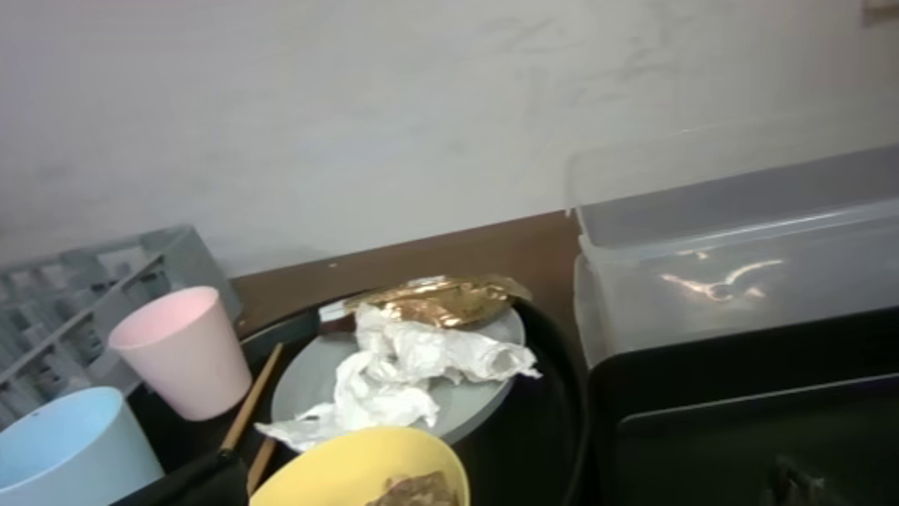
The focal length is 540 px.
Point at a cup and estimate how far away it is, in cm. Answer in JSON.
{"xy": [175, 342], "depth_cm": 37.5}
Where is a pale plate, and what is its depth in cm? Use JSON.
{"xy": [466, 400], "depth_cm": 36.1}
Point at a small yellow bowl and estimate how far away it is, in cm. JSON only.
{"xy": [330, 481], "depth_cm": 29.1}
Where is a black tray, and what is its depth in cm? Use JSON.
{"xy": [889, 393], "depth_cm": 29.7}
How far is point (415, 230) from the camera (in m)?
0.63
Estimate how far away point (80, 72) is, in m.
0.56
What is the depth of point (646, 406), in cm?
32.2
